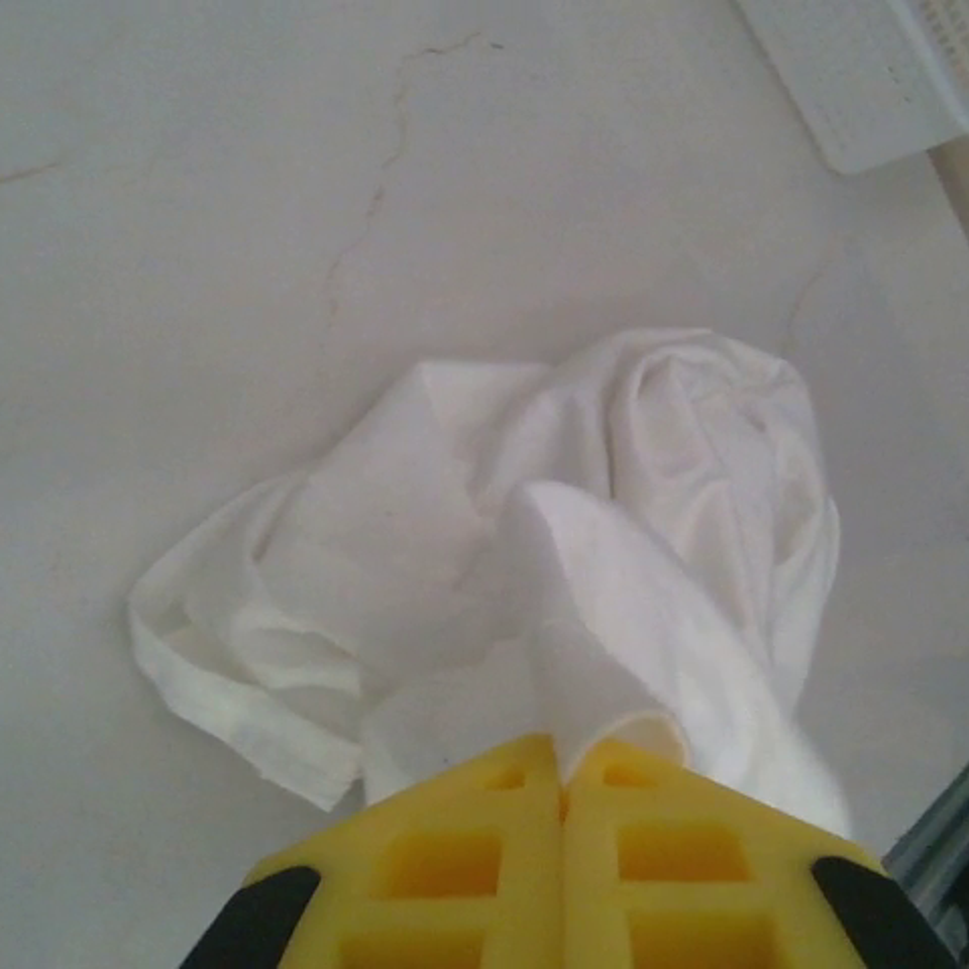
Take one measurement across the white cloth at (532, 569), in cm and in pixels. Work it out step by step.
Actual size ≈ 27.3 cm
Endpoints: (170, 551), (828, 585)
Size in pixels = √((828 - 170)² + (585 - 551)²) = 659 px
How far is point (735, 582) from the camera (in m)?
0.293
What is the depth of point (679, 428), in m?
0.298
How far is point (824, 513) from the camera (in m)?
0.368
